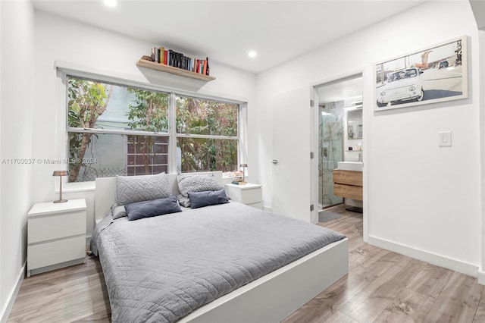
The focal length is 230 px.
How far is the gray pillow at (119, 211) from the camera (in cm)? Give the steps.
Opposite edges: (111, 213), (126, 210)
Real size ≈ 15.6 cm
Apparent size = sqrt((126 - 111)^2 + (213 - 210)^2) = 15 px
Distance from the camera = focal length * real size / apparent size = 230 * 15.6 / 15 = 239.2 cm
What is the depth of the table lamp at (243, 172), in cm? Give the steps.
Opposite edges: (245, 163), (243, 183)
Real size ≈ 35.5 cm
Apparent size = sqrt((245 - 243)^2 + (183 - 163)^2) = 20 px
Distance from the camera = focal length * real size / apparent size = 230 * 35.5 / 20 = 408.2 cm
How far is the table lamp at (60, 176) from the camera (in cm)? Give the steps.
Opposite edges: (60, 170), (60, 203)
Real size ≈ 35.0 cm
Apparent size = 203 - 170 = 33 px
Distance from the camera = focal length * real size / apparent size = 230 * 35.0 / 33 = 243.9 cm
